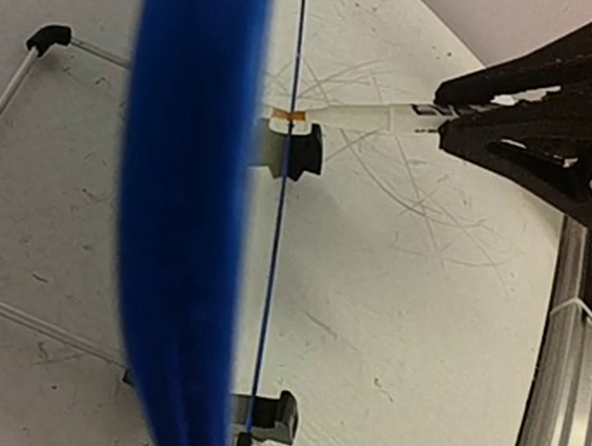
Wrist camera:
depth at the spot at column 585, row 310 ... 46.6 cm.
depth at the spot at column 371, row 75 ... 47.0 cm.
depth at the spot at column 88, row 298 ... 23.1 cm.
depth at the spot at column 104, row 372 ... 21.8 cm.
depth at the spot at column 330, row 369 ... 28.9 cm.
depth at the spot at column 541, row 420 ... 36.7 cm.
